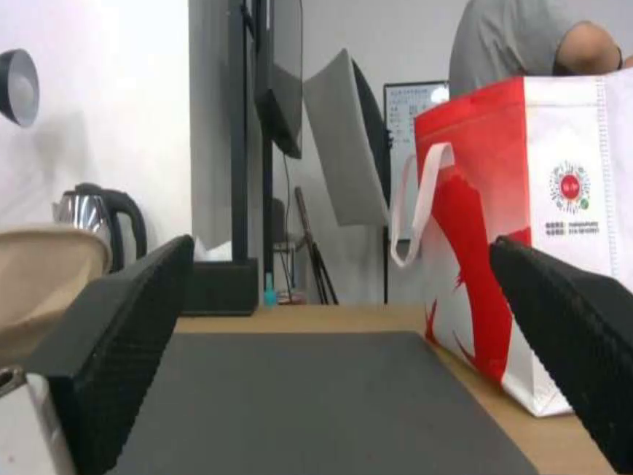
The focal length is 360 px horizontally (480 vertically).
mat visible? Yes or no?

yes

What's the range from the camera to the surface at (x=419, y=93)? In mm, please.

2671

Distance, the surface at (x=375, y=430) to the bag @ (x=544, y=225)? In mm, please. Write 'n/a' for anything that's not in the picture.

253

